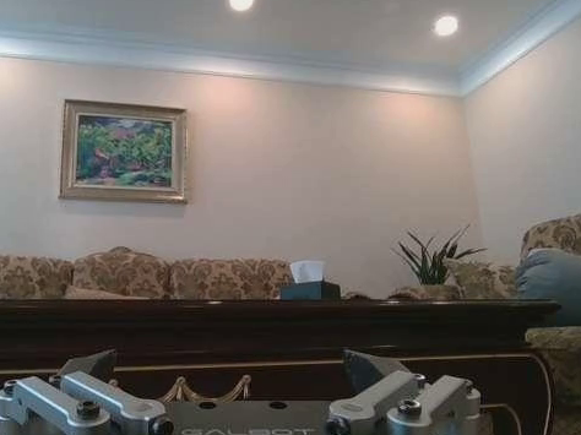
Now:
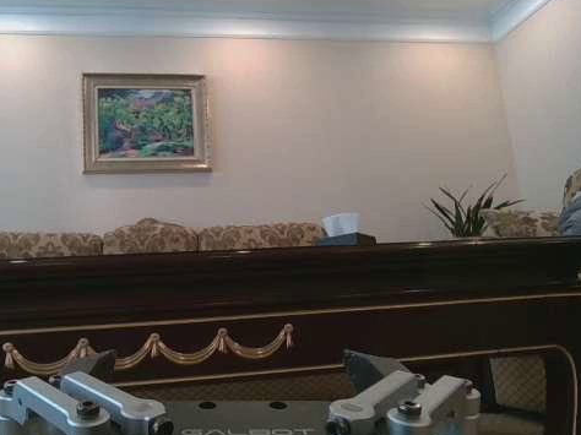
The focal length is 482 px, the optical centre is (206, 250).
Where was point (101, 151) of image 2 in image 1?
[78, 177]
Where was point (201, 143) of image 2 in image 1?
[178, 176]
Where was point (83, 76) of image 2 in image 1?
[65, 102]
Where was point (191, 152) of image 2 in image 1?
[168, 183]
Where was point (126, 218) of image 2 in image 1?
[99, 245]
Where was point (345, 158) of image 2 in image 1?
[318, 198]
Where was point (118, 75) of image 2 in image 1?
[100, 103]
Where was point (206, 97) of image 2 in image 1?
[186, 130]
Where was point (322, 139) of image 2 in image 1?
[297, 178]
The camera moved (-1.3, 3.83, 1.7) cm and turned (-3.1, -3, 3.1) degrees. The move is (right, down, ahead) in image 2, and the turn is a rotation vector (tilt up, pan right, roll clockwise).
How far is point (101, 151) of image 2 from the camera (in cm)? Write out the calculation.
Same point in image 1: (78, 177)
Lens distortion: small
Without the rotation = (78, 177) rotated by (3.1, 3, -3.1) degrees = (99, 158)
Parallax in y = 158 - 151 = 7 px, too small to triangulate
Estimated depth ≈ 299.8 cm
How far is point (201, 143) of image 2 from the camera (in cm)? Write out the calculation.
Same point in image 1: (178, 176)
Lens distortion: small
Without the rotation = (178, 176) rotated by (3.1, 3, -3.1) degrees = (198, 150)
Parallax in y = 150 - 143 = 7 px, too small to triangulate
Estimated depth ≈ 308.8 cm
